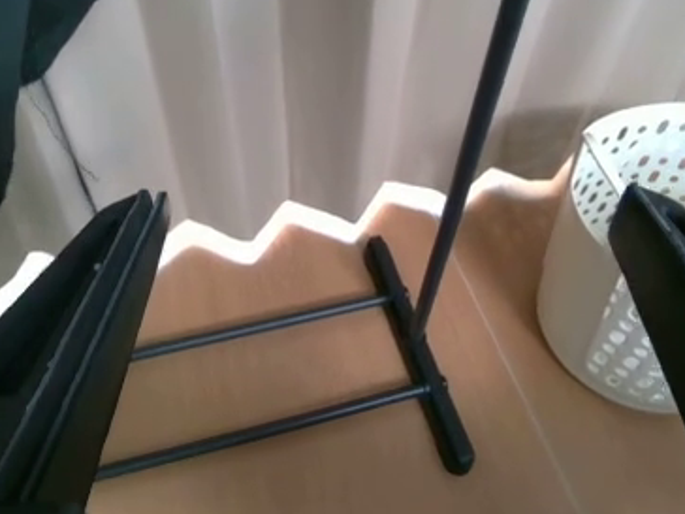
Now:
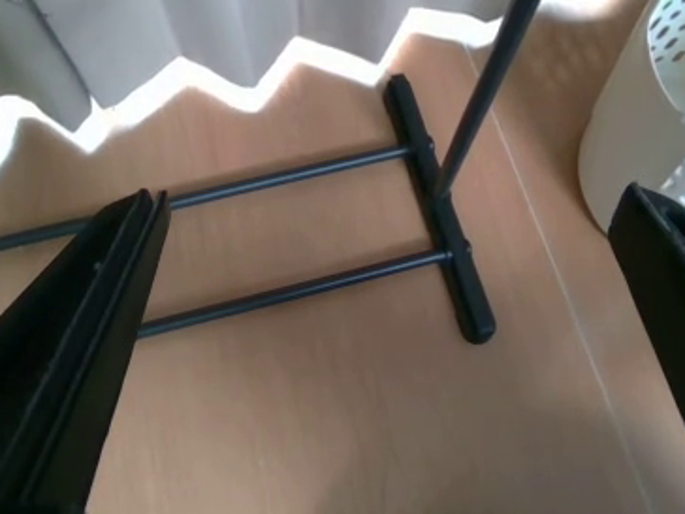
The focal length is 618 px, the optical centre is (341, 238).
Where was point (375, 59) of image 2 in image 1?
[353, 219]
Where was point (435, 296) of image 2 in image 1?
[417, 431]
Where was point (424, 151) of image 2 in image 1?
[400, 299]
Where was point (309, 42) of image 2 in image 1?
[298, 205]
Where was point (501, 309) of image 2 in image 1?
[478, 438]
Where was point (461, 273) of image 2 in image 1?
[440, 406]
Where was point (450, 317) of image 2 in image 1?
[432, 450]
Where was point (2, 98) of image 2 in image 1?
[31, 254]
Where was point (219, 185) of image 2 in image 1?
[217, 331]
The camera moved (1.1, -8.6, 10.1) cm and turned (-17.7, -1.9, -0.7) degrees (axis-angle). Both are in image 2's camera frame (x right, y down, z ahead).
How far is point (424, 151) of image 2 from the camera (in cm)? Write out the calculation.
Match in image 1: (400, 299)
Lens distortion: small
With the camera's turn undone = (400, 299) rotated by (17.7, 1.9, 0.7) degrees = (423, 107)
Shift in y = 107 - 151 = -44 px
Pixels from centre = 107 - 238 = -131 px
Depth = (focal length · move down - pixels from centre · move ahead) / shift = (618 · (-8.6) - (-131) · 10.1) / (-44) = (-5314.8 - (-1323.1)) / (-44) = -3991.7 / (-44) = 90.7 cm
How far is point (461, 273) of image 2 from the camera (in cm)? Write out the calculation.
Match in image 1: (440, 406)
Lens distortion: small
With the camera's turn undone = (440, 406) rotated by (17.7, 1.9, 0.7) degrees = (457, 213)
Shift in y = 213 - 273 = -60 px
Pixels from centre = 213 - 238 = -25 px
Depth = (focal length · move down - pixels from centre · move ahead) / shift = (618 · (-8.6) - (-25) · 10.1) / (-60) = (-5314.8 - (-252.5)) / (-60) = -5062.3 / (-60) = 84.4 cm
